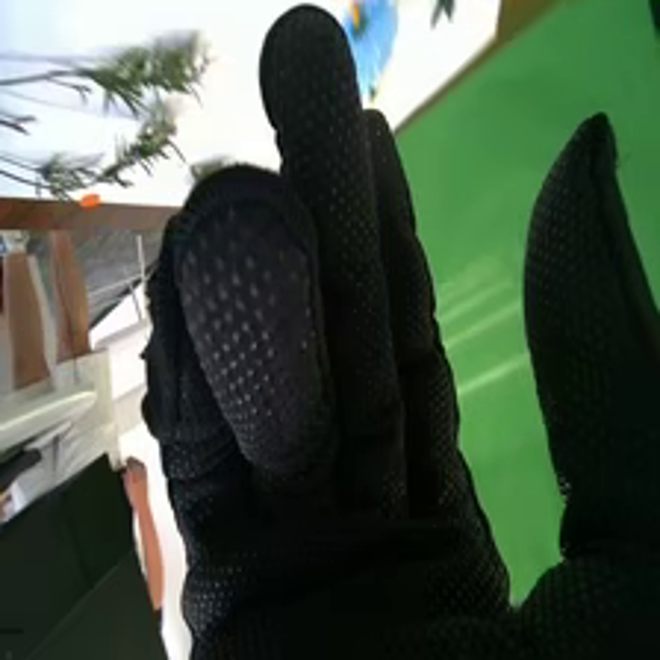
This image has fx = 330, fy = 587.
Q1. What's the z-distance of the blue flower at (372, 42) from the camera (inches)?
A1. approx. 8.7 inches

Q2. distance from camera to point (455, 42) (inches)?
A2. approx. 13.5 inches

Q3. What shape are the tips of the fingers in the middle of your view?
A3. Rounded

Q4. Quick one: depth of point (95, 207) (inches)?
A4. approx. 9.5 inches

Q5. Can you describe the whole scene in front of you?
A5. A black hand with a dotted texture fills the middle of the view, with its thumb held apart on the right. Behind it is a plain green surface on the right and a white area with green sprigs and a bit of blue at the top. The left side is cluttered with brown, white and dark items.

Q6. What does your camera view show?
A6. It shows a black, dotted glove-like hand in front of a bright green surface, with some greenery and other items on a white surface behind it.

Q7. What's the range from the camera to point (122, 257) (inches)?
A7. approx. 95.6 inches

